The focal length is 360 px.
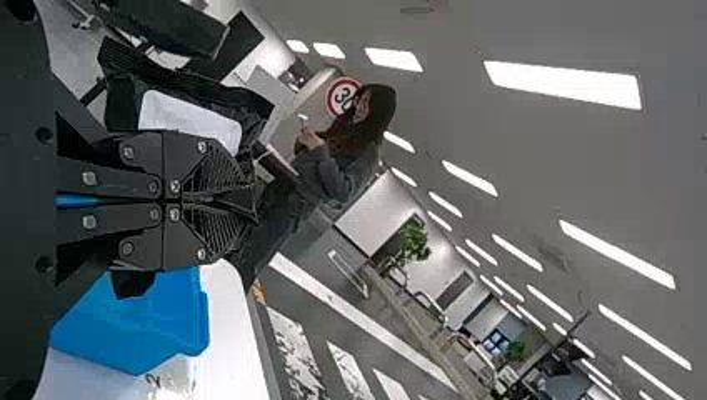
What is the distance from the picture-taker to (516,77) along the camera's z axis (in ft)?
9.441

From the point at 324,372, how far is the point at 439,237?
517.5 centimetres

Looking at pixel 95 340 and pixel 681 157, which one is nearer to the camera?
pixel 95 340

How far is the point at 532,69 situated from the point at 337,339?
2.895 meters

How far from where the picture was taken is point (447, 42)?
131.02 inches

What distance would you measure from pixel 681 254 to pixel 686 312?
1.091 metres

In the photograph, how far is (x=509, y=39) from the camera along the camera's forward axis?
2.674 m

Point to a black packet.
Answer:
[190, 117]

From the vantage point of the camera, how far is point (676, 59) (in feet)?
6.050

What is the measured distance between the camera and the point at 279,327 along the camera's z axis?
269.1cm

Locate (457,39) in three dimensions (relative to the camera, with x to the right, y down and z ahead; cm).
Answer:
(87.5, -140.9, 317.9)

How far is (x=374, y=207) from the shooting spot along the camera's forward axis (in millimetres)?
7334

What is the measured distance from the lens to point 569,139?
3.013 m

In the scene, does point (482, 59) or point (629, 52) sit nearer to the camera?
point (629, 52)

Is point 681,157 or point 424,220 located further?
point 424,220

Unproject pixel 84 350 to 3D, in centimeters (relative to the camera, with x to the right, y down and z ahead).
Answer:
(-26.5, 14.7, 34.7)

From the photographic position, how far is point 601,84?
7.365 feet

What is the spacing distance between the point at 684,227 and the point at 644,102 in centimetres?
125.7
